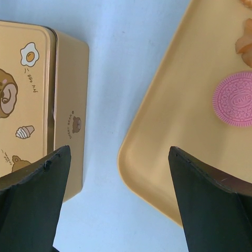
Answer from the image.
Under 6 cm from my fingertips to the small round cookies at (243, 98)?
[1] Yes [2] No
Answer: [2]
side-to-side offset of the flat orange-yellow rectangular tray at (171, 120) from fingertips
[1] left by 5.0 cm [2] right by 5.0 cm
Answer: [2]
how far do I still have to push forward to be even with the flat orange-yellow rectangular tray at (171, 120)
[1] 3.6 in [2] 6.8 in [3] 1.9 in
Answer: [3]
